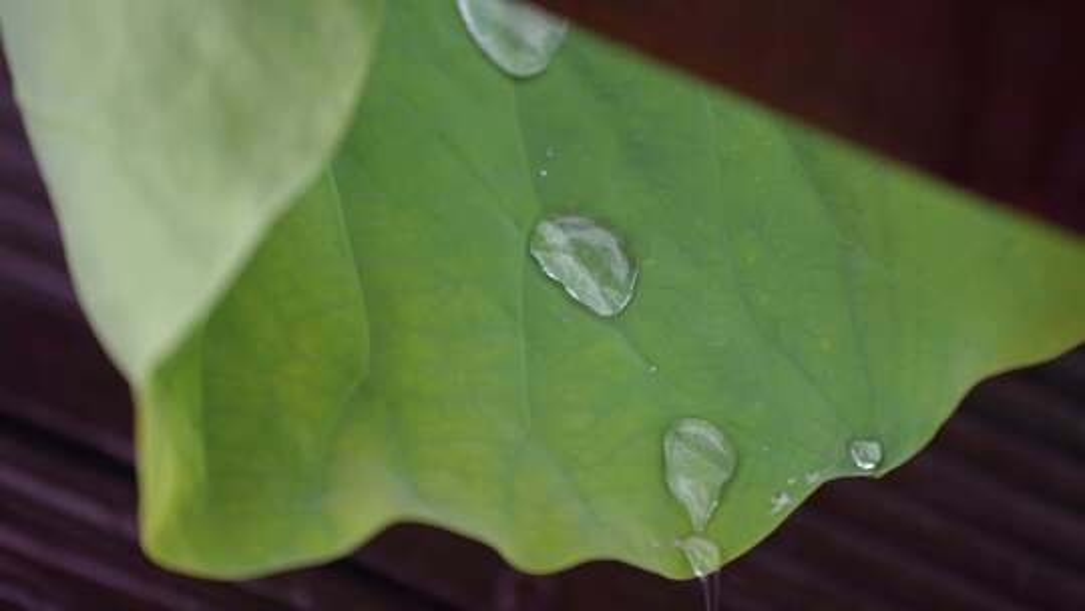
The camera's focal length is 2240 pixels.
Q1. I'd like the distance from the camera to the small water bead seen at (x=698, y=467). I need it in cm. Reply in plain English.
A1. Seen from the camera, the small water bead seen at (x=698, y=467) lies at a depth of 23.7 centimetres.

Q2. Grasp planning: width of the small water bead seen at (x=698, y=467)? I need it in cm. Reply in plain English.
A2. A gripper closing on the small water bead seen at (x=698, y=467) needs an opening of about 0.8 centimetres.

